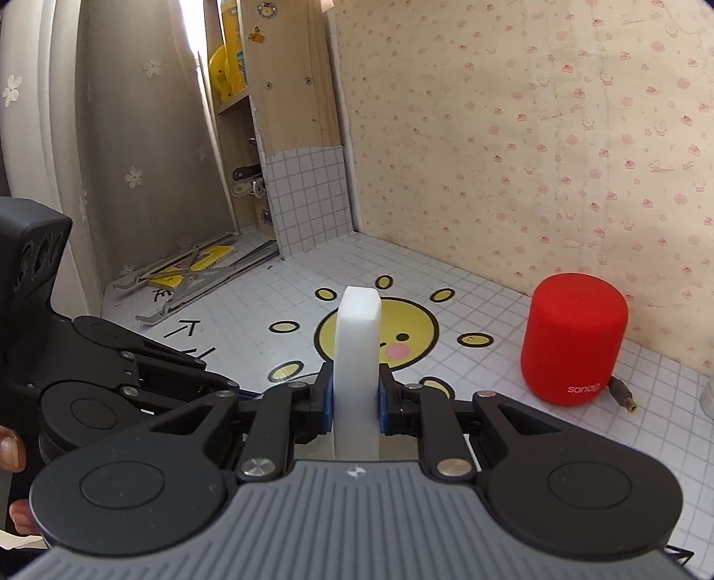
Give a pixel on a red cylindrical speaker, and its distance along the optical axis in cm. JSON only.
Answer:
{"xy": [574, 339], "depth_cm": 17.9}

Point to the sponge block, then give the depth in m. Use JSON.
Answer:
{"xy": [357, 357], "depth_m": 0.109}

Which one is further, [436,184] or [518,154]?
[436,184]

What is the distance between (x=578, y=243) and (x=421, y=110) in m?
0.229

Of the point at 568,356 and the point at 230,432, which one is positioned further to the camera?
the point at 568,356

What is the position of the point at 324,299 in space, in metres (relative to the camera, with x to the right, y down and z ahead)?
(-0.039, 0.009, 0.389)

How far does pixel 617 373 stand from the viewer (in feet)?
0.722

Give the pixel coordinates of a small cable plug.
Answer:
[625,399]

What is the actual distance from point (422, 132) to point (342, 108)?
0.162 metres

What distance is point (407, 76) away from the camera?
33.2cm

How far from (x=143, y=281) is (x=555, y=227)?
607 millimetres

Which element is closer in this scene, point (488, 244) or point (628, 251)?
point (628, 251)

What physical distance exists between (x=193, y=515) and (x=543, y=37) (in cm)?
35.3

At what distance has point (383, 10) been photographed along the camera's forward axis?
30.8 cm

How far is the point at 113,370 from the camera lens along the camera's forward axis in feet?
0.384

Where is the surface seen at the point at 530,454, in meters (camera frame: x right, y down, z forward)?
(0.036, 0.034, 0.056)

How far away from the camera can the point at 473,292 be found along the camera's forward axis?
363 mm

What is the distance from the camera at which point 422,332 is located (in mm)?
315

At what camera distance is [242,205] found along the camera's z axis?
638 millimetres

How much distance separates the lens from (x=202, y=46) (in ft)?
1.504

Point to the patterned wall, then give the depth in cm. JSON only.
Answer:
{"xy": [513, 134], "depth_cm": 27.2}
